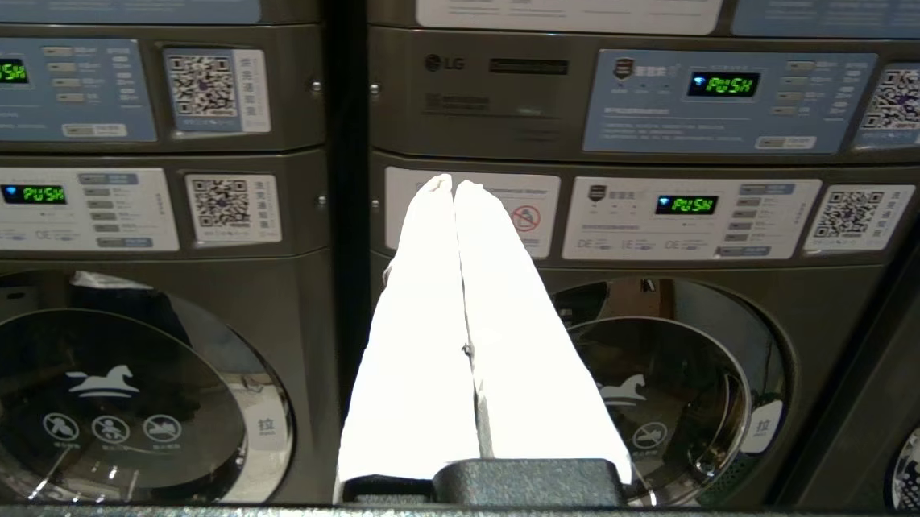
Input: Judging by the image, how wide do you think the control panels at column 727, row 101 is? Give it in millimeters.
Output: I'd put it at 108mm.
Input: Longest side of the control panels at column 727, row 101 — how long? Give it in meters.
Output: 0.283m end to end.
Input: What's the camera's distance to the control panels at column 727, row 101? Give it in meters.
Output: It's roughly 0.543m from the lens.
